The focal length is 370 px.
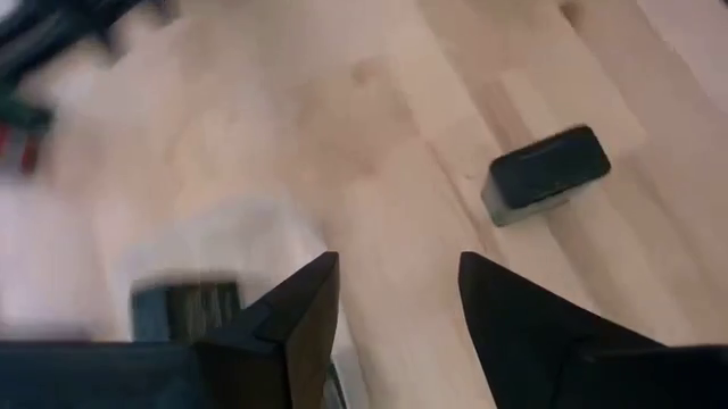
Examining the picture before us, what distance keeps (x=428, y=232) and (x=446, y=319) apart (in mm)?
66

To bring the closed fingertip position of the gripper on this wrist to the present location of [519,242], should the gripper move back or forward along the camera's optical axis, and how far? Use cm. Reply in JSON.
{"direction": "forward", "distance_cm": 15.8}

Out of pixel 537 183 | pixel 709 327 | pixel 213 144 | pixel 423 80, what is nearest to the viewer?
pixel 537 183

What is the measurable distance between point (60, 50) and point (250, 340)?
52.9 cm

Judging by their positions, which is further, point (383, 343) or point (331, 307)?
point (383, 343)

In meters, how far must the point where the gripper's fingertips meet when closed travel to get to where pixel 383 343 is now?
0.190

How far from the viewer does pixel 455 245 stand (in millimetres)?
279

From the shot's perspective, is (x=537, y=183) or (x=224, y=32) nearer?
(x=537, y=183)

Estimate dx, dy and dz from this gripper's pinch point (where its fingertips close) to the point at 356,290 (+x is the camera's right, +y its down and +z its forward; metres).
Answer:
(-0.018, 0.046, 0.182)

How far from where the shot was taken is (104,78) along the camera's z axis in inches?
15.63

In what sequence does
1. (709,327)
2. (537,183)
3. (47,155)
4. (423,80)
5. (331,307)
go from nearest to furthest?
1. (331,307)
2. (537,183)
3. (709,327)
4. (423,80)
5. (47,155)

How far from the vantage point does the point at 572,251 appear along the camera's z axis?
0.258 meters

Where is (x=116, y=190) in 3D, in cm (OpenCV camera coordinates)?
(-25.2, -1.8, 36.8)

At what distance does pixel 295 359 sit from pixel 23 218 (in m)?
0.485

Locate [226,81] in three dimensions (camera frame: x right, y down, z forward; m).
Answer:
(-0.136, -0.123, 0.356)

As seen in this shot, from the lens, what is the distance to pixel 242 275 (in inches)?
12.53

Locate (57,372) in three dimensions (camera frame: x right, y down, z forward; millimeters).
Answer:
(-31, 16, 36)

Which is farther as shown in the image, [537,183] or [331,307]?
[537,183]

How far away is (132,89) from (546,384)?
0.453 metres

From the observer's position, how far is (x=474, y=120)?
0.291m

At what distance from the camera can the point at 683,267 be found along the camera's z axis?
0.788 ft

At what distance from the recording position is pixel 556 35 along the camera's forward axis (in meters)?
0.286

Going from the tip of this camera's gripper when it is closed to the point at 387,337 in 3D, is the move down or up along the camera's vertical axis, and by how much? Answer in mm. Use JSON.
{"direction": "down", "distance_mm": 80}

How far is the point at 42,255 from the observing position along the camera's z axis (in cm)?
37.8

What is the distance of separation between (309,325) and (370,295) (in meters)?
0.222

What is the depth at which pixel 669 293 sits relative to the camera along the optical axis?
0.240 metres

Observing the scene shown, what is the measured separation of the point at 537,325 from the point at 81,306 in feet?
1.411
